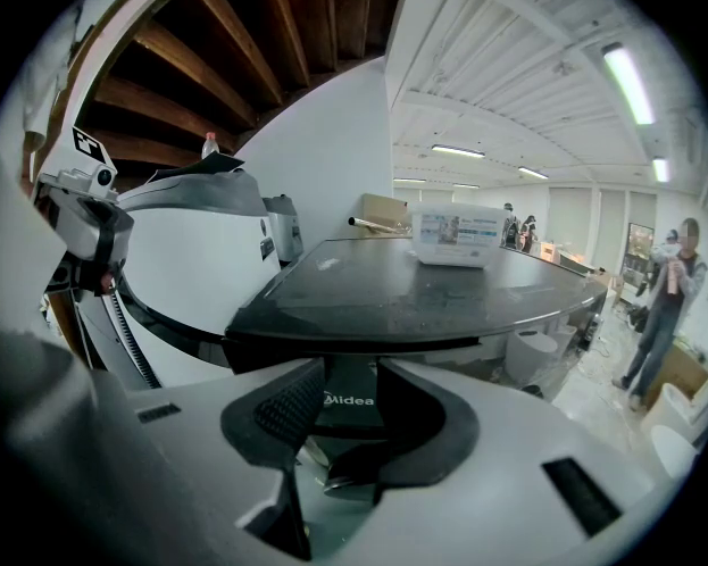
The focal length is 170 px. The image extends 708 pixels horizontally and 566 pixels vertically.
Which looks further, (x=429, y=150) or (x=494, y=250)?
(x=429, y=150)

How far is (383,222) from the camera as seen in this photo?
3.989 ft

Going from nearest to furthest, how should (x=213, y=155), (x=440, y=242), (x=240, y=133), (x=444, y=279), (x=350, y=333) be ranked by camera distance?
(x=350, y=333), (x=444, y=279), (x=440, y=242), (x=213, y=155), (x=240, y=133)

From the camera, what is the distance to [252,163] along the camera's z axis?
1.158 metres

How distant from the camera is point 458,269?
0.244 metres

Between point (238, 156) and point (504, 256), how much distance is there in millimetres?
1886

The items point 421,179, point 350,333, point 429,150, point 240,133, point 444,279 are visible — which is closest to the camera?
point 350,333

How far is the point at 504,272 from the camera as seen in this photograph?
225 millimetres

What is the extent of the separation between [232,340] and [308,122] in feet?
5.572

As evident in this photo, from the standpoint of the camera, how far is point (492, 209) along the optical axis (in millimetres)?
204

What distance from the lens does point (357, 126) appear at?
3.728ft

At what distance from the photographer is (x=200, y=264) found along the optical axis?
26.8 centimetres

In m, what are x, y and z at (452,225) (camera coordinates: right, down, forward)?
(0.151, -0.086, 0.232)

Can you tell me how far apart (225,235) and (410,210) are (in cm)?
36.9

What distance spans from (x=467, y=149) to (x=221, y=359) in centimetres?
467.2

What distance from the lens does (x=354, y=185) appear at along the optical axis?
1.348 metres

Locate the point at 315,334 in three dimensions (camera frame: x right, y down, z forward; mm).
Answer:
(-28, 37, 119)

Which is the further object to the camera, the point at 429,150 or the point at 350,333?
the point at 429,150

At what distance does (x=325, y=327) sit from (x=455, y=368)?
11.3 cm

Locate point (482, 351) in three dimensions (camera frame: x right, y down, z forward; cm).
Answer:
(10.2, 5.5, 11.4)

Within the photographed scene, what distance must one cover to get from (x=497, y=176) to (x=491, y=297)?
6.314 metres

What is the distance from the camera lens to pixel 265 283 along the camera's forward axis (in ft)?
1.420

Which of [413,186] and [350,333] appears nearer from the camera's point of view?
[350,333]
